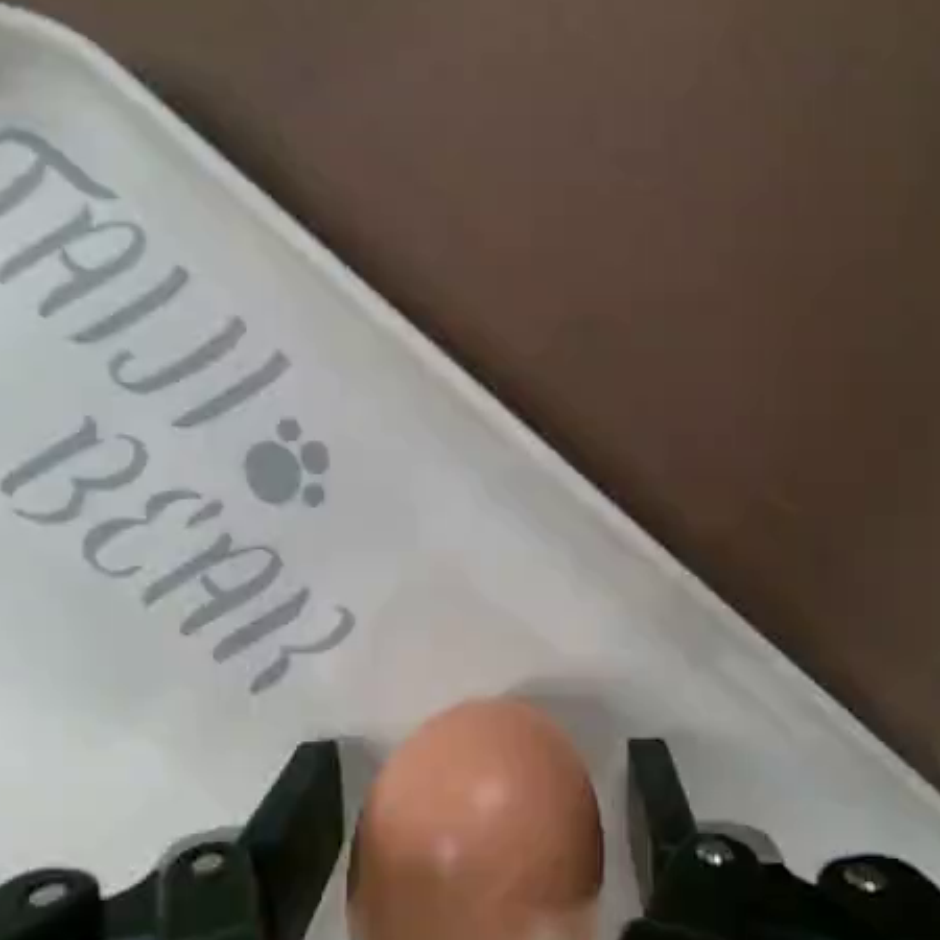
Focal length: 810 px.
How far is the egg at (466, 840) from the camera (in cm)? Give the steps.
Actual size ≈ 4.1 cm
Edge pixels: (356, 840), (602, 840)
Size in the image = 602 − 356 = 246 px
Distance = focal length × actual size ÷ size in the image = 810 × 4.1 ÷ 246 = 13.5 cm
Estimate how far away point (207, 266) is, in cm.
14.7
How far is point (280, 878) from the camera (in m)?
0.12
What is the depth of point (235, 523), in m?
0.15
